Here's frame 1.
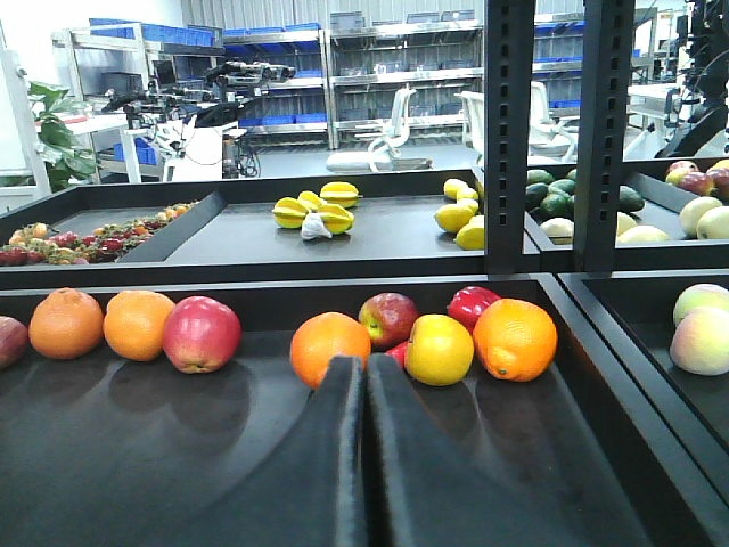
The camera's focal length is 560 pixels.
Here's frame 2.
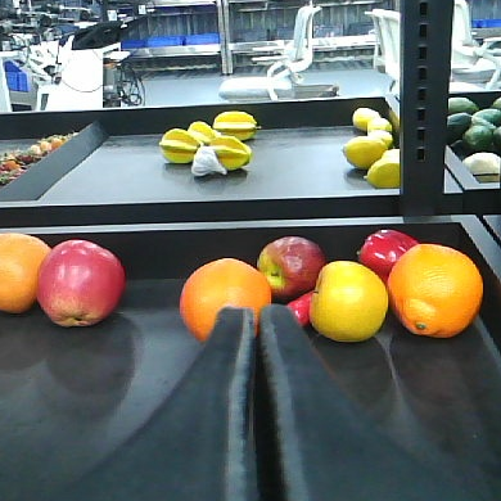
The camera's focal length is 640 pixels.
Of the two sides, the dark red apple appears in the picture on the left.
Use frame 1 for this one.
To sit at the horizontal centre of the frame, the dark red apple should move right.
